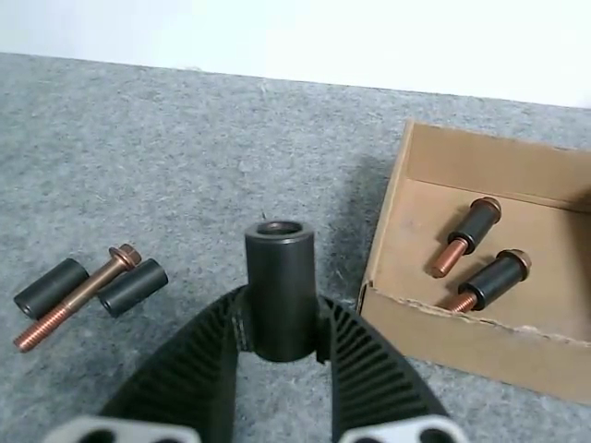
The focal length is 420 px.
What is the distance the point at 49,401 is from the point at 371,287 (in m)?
0.157

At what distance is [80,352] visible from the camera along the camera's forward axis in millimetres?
211

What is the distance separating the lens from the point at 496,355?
0.624 feet

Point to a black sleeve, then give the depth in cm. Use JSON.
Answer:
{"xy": [279, 287], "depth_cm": 11.4}

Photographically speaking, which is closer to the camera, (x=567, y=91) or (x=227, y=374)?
(x=227, y=374)

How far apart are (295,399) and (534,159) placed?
219mm

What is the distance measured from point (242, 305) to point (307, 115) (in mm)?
299

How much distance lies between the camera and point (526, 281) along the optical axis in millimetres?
250

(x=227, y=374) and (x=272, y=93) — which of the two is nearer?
(x=227, y=374)

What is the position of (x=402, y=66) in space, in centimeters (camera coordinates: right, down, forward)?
(9.5, -15.4, 41.5)

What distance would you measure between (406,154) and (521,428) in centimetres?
17.0

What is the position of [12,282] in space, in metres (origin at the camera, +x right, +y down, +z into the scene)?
(-0.170, 0.035, 0.241)

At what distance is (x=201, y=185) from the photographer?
310mm

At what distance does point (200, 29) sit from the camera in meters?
0.421

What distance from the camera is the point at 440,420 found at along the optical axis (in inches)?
3.00

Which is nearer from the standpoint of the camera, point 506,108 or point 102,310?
point 102,310

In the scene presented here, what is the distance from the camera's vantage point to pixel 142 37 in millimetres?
436

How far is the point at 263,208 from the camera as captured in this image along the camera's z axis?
29.4 cm
